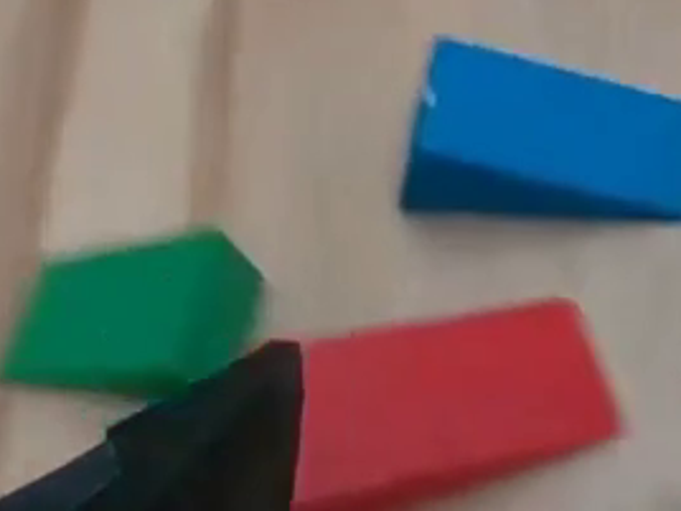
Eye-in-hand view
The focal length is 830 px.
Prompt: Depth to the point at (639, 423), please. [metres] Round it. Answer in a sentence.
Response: The point at (639, 423) sits about 0.15m away.

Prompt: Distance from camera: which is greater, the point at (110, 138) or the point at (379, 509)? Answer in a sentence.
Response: That's the point at (110, 138).

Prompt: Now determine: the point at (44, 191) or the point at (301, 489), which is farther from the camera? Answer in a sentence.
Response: The point at (44, 191) is the farther one.

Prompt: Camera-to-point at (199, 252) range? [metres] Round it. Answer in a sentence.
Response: Its depth is about 0.17m.

